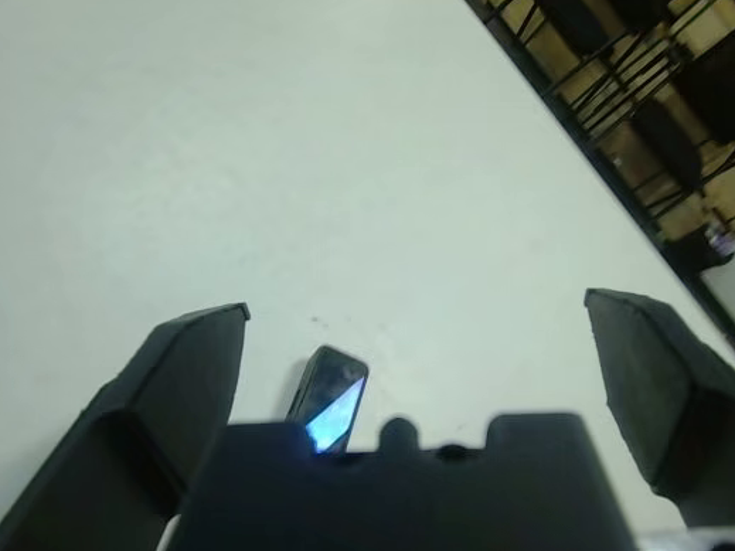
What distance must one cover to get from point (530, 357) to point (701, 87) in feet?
7.277

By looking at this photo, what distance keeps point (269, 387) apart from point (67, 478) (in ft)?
0.425

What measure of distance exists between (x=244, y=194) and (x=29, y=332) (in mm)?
113

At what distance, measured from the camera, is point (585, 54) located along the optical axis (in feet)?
5.788

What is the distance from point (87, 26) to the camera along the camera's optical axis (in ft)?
0.796

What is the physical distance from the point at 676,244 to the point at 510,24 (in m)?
1.408

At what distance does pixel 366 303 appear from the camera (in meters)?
0.237

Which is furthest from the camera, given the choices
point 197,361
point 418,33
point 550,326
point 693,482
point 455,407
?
point 418,33

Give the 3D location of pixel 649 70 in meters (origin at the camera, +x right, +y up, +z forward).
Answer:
(1.270, 0.928, 1.876)

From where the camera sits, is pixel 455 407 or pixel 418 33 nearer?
pixel 455 407

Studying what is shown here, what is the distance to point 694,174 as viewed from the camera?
1740 millimetres

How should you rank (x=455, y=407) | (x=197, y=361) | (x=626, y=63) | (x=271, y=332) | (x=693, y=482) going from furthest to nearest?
(x=626, y=63) > (x=455, y=407) > (x=271, y=332) > (x=197, y=361) > (x=693, y=482)

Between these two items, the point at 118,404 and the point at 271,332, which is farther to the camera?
the point at 271,332

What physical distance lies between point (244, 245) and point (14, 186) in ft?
0.296

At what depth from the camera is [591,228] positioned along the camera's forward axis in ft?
1.320

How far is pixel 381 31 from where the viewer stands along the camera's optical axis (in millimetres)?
380

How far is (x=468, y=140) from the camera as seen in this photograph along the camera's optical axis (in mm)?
367

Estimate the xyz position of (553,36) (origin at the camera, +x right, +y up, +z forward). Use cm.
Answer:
(92.1, 118.2, 213.2)

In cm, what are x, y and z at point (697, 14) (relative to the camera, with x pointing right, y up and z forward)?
(149.6, 118.9, 186.8)

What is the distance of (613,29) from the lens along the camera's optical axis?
1.948 metres

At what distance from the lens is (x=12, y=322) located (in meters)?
0.163

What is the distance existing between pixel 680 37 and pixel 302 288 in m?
2.535
